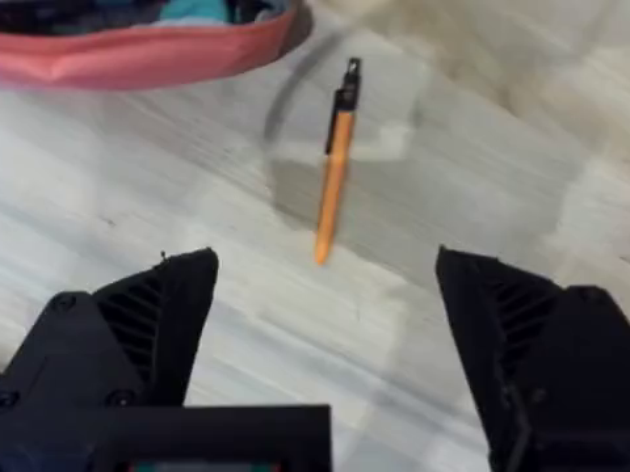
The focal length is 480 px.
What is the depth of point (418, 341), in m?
0.38
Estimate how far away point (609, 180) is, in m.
0.32
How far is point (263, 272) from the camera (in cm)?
36.8
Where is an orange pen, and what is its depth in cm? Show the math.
Location: (335, 165)
Endpoints: (320, 264), (351, 58)
Span in the image = √((351 - 320)² + (264 - 58)²) = 208 px
Physical span ≈ 14.4 cm
Depth = focal length · physical span / span in the image = 480 · 14.4 / 208 = 33.2 cm
